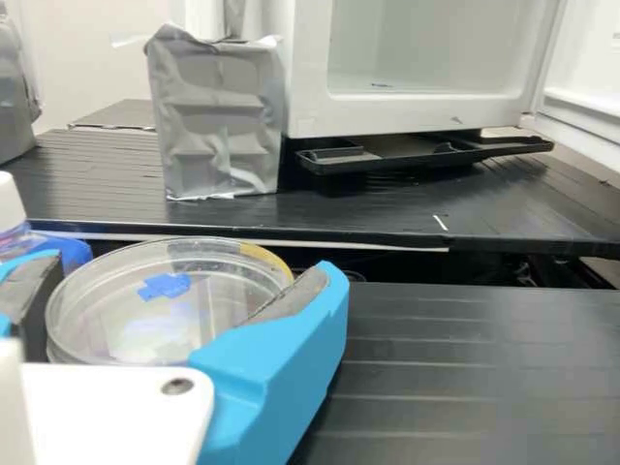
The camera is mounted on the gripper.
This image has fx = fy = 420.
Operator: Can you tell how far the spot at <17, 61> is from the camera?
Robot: The spot at <17, 61> sits about 39.2 cm away.
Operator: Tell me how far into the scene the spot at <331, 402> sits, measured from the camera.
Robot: Looks like 14.3 cm.
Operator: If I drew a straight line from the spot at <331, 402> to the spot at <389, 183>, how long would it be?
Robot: Somewhere around 27.3 cm.
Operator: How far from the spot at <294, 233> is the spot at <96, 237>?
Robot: Straight line: 13.3 cm.
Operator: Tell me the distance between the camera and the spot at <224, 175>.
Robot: About 32.9 cm.
